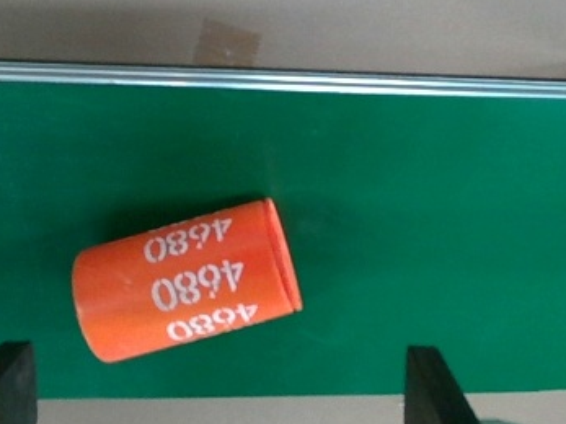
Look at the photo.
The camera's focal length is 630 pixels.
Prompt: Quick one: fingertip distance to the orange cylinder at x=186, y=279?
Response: 7.1 cm.

